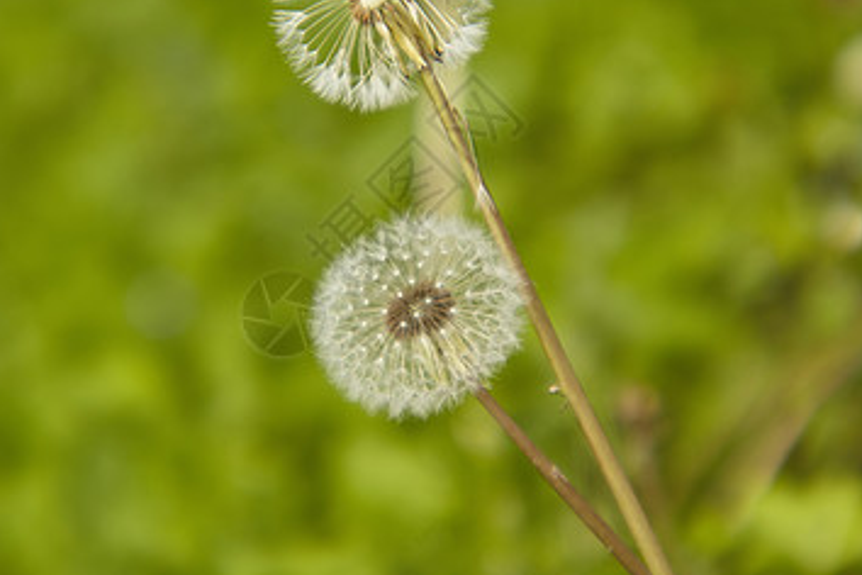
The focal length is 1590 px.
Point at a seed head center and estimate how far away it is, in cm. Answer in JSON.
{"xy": [420, 310], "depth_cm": 30.4}
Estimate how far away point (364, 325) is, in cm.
31.3
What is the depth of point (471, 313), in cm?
30.3
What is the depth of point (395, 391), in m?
0.29
